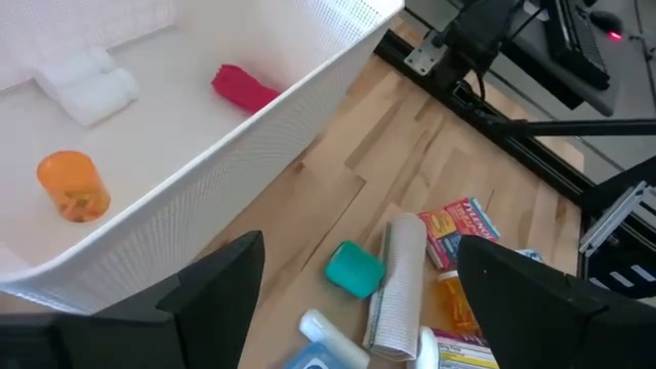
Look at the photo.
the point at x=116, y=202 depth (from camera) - 34.0 cm
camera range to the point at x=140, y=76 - 42.7 cm
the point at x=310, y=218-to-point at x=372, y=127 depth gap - 14.5 cm
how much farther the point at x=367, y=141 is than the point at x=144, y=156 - 19.1 cm
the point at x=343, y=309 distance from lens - 40.4 cm
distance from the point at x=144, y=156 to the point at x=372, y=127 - 36.8 cm
